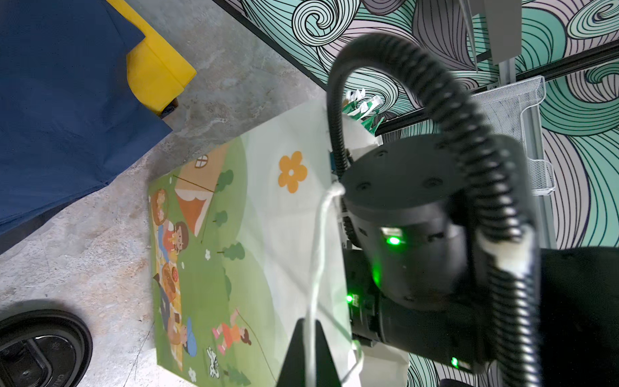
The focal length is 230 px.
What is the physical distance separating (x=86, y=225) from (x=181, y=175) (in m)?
0.13

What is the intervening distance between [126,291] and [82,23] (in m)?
0.27

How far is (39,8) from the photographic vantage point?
20.7cm

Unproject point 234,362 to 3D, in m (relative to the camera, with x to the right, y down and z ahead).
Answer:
(-0.055, 0.116, 0.161)

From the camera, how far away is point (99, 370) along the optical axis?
241 millimetres

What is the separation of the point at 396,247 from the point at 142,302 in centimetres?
32.7

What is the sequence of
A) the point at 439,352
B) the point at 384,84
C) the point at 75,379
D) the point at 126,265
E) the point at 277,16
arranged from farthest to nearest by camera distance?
the point at 384,84 → the point at 277,16 → the point at 126,265 → the point at 75,379 → the point at 439,352

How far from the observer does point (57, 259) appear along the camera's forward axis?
0.23m

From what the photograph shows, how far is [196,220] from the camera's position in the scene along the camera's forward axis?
0.20 meters

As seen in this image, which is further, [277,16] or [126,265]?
[277,16]

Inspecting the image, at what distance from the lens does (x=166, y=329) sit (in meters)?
0.25

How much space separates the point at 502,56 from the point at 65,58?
579mm

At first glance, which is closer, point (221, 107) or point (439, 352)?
point (439, 352)

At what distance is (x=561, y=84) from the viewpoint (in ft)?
1.98

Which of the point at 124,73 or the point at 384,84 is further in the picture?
the point at 384,84

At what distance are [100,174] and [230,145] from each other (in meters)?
0.15

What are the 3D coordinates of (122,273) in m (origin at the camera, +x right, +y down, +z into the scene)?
(-0.228, 0.091, 0.267)

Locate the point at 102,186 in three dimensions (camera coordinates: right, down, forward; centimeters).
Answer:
(-20.9, -0.6, 22.4)

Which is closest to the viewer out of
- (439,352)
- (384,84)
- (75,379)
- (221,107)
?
(439,352)

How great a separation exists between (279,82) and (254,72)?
0.07 meters

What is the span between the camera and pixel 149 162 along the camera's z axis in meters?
0.30

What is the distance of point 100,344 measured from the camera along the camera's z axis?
244mm

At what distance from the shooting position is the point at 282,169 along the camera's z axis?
0.14m
